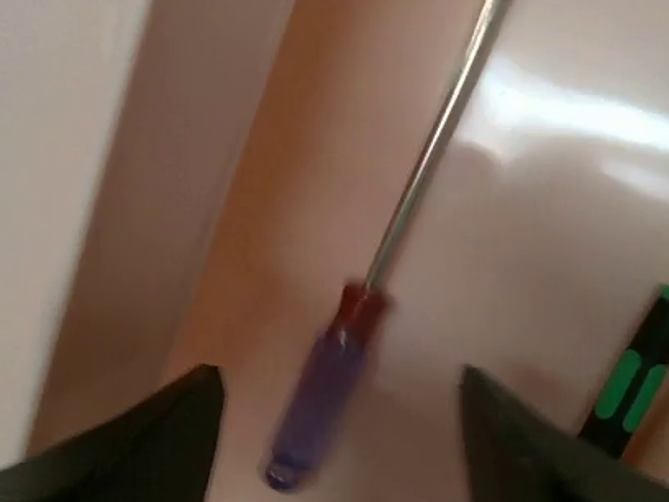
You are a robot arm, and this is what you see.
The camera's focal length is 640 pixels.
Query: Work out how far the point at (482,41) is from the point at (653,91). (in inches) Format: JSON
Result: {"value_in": 1.8}
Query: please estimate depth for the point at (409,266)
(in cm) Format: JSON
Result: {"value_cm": 18.8}
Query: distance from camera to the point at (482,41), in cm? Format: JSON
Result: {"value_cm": 16.9}
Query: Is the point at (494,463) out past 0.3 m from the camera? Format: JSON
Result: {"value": false}
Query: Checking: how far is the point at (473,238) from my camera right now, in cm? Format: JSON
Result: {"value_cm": 18.1}
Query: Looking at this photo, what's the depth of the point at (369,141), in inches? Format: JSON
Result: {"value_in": 7.4}
